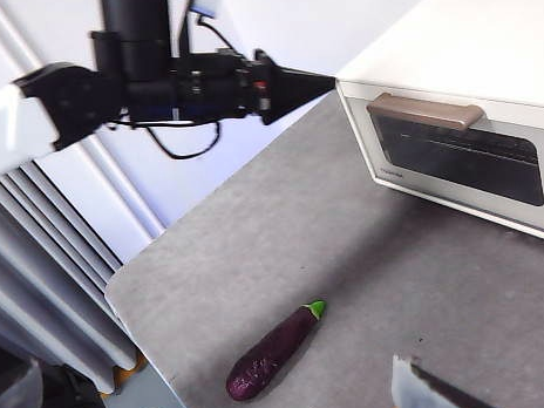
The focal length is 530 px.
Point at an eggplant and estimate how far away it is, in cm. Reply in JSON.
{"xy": [257, 367], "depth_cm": 62.7}
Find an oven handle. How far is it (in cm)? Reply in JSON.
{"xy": [455, 116], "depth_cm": 51.4}
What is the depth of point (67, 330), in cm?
169.6
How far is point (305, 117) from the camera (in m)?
1.040
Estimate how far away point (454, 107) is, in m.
0.525
